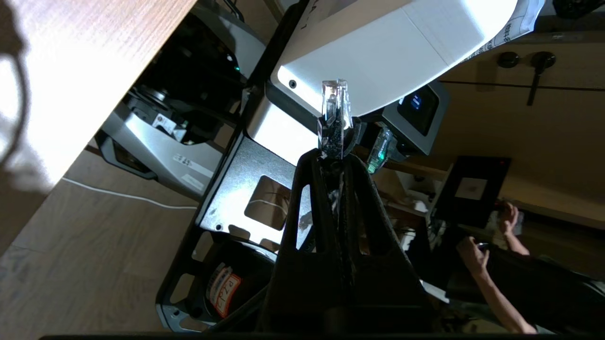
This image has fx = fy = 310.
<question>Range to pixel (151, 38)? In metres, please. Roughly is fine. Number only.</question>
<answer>0.29</answer>
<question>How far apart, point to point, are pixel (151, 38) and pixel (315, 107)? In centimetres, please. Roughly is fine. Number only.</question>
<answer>19</answer>
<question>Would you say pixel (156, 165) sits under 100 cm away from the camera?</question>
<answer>Yes</answer>
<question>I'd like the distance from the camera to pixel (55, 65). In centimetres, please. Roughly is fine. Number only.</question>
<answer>24</answer>
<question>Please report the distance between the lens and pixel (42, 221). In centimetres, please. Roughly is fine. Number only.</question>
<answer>83</answer>
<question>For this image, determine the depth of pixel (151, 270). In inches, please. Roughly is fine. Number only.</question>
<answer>45</answer>
